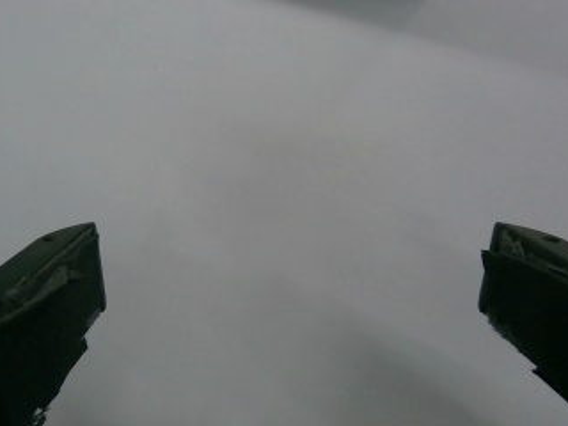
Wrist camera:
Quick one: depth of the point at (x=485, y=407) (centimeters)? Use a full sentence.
The camera sees the point at (x=485, y=407) at a depth of 12 cm.
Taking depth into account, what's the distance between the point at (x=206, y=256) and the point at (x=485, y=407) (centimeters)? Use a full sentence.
The actual distance between the point at (x=206, y=256) and the point at (x=485, y=407) is close to 11 cm.
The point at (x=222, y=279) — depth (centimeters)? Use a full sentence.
The photo places the point at (x=222, y=279) at a depth of 15 cm.
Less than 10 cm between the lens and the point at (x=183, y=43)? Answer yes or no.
no
